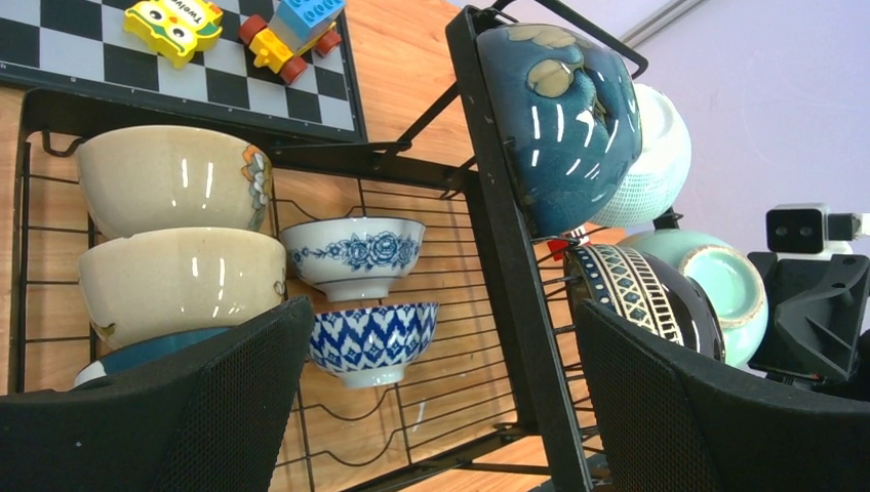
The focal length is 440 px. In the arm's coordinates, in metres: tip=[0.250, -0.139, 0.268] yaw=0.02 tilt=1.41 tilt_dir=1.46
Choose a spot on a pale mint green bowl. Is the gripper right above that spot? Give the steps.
Pale mint green bowl: at (705, 258)
Where the gripper would land: (235, 396)
Error right in the picture: about 0.193 m
Error up in the picture: about 0.073 m
Picture right, in the arm's axes = (cos(yaw), sin(yaw)) = (cos(0.02), sin(0.02)) = (1.000, 0.020)
Picture up, in the arm's axes = (-sin(yaw), cos(yaw)) = (-0.020, 1.000)
Move = error right * picture right + error up * picture up = 0.193 * (1.000, 0.020) + 0.073 * (-0.020, 1.000) = (0.192, 0.077) m
Target = tip + move = (0.250, -0.139) + (0.192, 0.077) = (0.442, -0.062) m
Length of the move = sqrt(0.192^2 + 0.077^2) = 0.207 m
Lined up (within 0.02 m)? 0.207 >= 0.02, so no
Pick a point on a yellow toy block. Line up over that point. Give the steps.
Yellow toy block: at (176, 25)
Where the gripper would land: (235, 396)
Error right in the picture: about -0.120 m
Error up in the picture: about 0.275 m
Picture right, in the arm's axes = (cos(yaw), sin(yaw)) = (cos(0.02), sin(0.02)) = (1.000, 0.020)
Picture up, in the arm's axes = (-sin(yaw), cos(yaw)) = (-0.020, 1.000)
Move = error right * picture right + error up * picture up = -0.120 * (1.000, 0.020) + 0.275 * (-0.020, 1.000) = (-0.126, 0.273) m
Target = tip + move = (0.250, -0.139) + (-0.126, 0.273) = (0.124, 0.134) m
Length of the move = sqrt((-0.126)^2 + 0.273^2) = 0.301 m
Already lined up (within 0.02 m)? 0.301 >= 0.02, so no
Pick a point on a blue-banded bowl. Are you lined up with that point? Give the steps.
Blue-banded bowl: at (369, 340)
Where the gripper would land: (235, 396)
Error right in the picture: about 0.058 m
Error up in the picture: about 0.033 m
Picture right, in the arm's axes = (cos(yaw), sin(yaw)) = (cos(0.02), sin(0.02)) = (1.000, 0.020)
Picture up, in the arm's axes = (-sin(yaw), cos(yaw)) = (-0.020, 1.000)
Move = error right * picture right + error up * picture up = 0.058 * (1.000, 0.020) + 0.033 * (-0.020, 1.000) = (0.057, 0.034) m
Target = tip + move = (0.250, -0.139) + (0.057, 0.034) = (0.307, -0.105) m
Length of the move = sqrt(0.057^2 + 0.034^2) = 0.066 m
Lined up (within 0.02 m)? 0.066 >= 0.02, so no
